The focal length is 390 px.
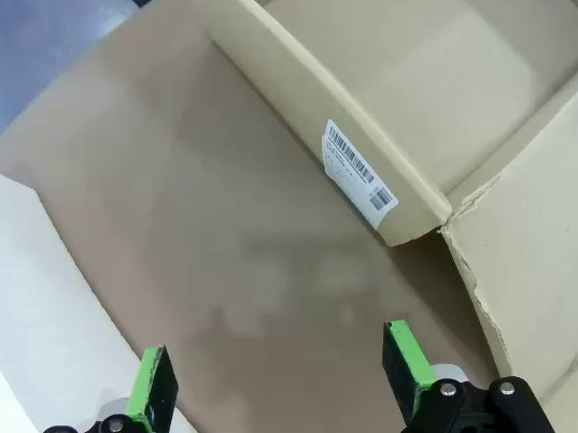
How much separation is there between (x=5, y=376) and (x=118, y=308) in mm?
132

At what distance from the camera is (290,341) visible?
24.4cm

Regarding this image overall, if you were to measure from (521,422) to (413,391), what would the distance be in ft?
0.115

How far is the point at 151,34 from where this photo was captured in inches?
11.19

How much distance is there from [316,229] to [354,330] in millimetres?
71

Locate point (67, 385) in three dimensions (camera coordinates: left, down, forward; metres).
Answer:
(0.109, 0.082, 0.157)

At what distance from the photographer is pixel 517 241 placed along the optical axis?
0.802 ft

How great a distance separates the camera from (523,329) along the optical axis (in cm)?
23.5

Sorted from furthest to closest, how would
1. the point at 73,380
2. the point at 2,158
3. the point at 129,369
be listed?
the point at 2,158, the point at 129,369, the point at 73,380

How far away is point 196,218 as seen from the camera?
0.259 metres

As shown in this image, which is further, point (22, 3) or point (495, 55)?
point (22, 3)

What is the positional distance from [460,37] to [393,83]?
7.6 centimetres

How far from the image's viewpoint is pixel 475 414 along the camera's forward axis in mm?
91

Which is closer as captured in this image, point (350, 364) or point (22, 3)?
point (350, 364)

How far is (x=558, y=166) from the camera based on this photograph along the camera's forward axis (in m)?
0.250

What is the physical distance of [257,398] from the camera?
0.786 ft

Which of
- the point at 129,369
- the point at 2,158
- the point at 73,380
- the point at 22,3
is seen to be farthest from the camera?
the point at 22,3

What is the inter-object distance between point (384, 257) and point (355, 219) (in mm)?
31

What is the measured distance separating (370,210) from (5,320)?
0.200 meters

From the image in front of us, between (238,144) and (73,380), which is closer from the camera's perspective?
(73,380)

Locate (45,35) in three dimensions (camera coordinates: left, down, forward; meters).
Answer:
(1.044, -0.797, 1.330)

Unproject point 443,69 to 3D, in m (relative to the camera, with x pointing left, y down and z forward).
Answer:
(-0.116, -0.111, 0.262)

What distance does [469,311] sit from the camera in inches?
9.43
